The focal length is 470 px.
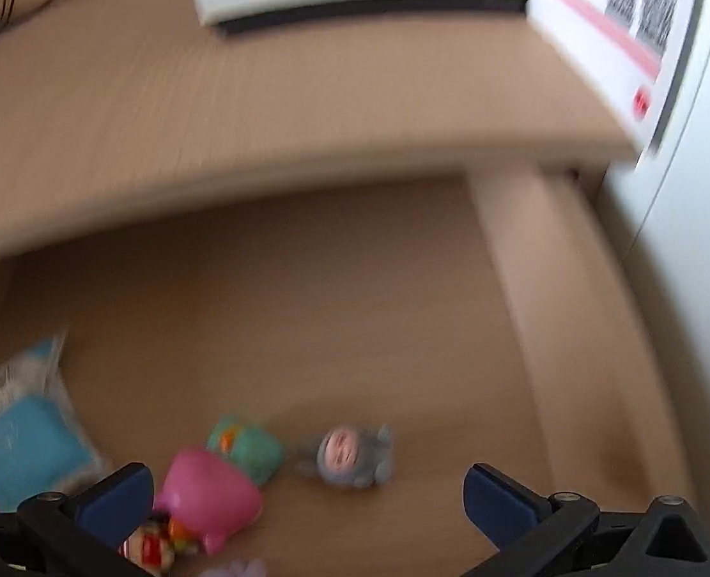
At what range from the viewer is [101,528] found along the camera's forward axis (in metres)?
0.085

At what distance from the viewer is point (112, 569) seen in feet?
0.181

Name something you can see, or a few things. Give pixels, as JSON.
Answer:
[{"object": "pink toy", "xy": [210, 498]}]

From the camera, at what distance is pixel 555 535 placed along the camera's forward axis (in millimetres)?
71

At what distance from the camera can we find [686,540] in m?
0.064

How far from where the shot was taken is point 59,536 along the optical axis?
61mm
